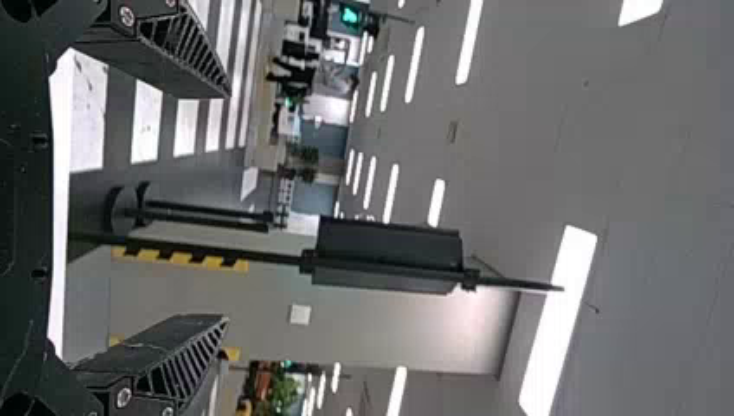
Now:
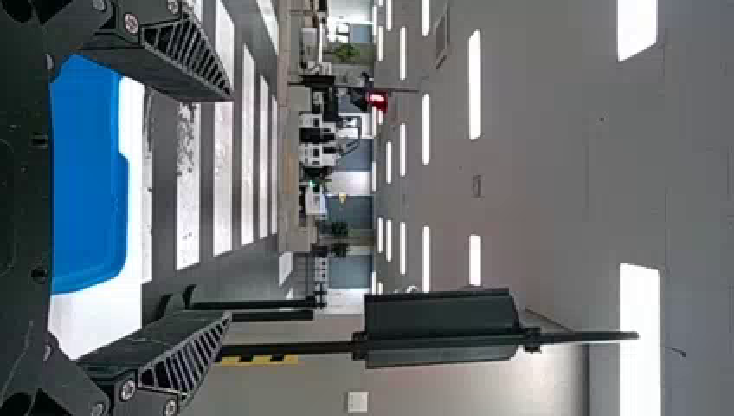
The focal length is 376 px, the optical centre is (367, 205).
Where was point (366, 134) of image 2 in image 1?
[352, 60]
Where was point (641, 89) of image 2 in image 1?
[631, 58]
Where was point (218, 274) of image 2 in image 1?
[177, 176]
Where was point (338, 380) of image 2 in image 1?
[283, 292]
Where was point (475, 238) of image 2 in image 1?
[440, 182]
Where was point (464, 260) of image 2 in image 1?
[426, 203]
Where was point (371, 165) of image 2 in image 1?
[352, 94]
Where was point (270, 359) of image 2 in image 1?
[221, 264]
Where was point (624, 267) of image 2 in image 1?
[568, 229]
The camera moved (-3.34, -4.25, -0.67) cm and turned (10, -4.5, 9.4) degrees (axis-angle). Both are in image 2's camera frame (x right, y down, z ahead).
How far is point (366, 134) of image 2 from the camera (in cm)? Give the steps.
In image 1: (352, 60)
Lens distortion: small
Corrected for the turn = (352, 60) rotated by (-10, 4.5, -9.4) degrees = (364, 133)
Shift in x = 364 − 366 = -2 px, too small to triangulate
Estimated depth ≈ 1007.7 cm
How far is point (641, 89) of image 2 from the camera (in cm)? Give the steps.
In image 1: (631, 58)
Lens distortion: small
Corrected for the turn = (631, 58) rotated by (-10, 4.5, -9.4) degrees = (636, 81)
Shift in y = 81 − 89 = -8 px, too small to triangulate
Estimated depth ≈ 205.1 cm
